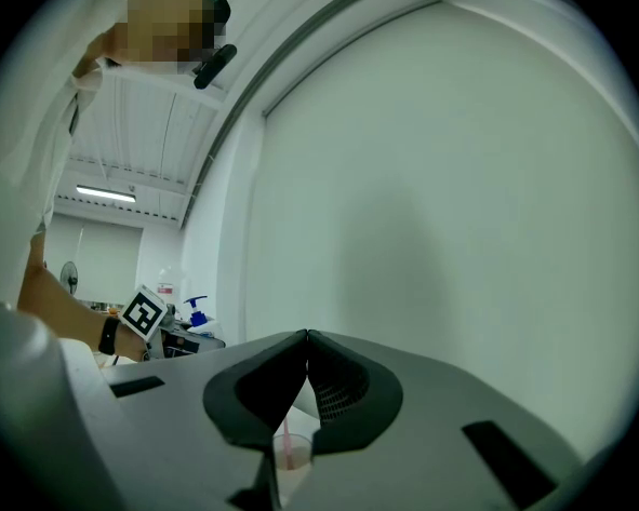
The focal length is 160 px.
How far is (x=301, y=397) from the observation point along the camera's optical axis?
1.504 ft

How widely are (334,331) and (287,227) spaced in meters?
0.419

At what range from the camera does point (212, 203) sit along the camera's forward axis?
3.433 feet

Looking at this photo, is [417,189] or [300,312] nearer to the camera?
[417,189]

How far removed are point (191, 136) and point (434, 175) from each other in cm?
242.4

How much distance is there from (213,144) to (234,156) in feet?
4.009

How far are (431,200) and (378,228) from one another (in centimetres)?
13.8

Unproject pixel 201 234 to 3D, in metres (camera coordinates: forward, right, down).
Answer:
(1.170, -0.982, -0.170)

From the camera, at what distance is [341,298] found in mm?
432

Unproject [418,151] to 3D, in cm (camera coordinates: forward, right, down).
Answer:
(33.5, 25.3, -25.8)

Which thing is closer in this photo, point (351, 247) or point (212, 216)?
point (351, 247)

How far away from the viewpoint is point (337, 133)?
0.526 m

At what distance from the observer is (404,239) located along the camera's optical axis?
1.135ft

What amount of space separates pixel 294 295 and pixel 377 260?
0.309 metres

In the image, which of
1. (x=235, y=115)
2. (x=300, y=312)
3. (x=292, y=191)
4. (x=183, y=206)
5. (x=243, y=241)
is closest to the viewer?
(x=300, y=312)

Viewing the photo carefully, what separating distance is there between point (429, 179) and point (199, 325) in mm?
578

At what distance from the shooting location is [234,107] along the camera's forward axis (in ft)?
3.829

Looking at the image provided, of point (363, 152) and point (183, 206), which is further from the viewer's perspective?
point (183, 206)

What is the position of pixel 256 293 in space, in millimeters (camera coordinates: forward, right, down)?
(716, -289, 177)

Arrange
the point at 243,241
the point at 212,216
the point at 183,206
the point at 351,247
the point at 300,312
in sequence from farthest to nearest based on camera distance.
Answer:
the point at 183,206
the point at 212,216
the point at 243,241
the point at 300,312
the point at 351,247

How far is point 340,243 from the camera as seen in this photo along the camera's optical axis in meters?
0.461

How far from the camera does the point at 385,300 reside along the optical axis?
35.5cm

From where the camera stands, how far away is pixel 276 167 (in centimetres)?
78.5
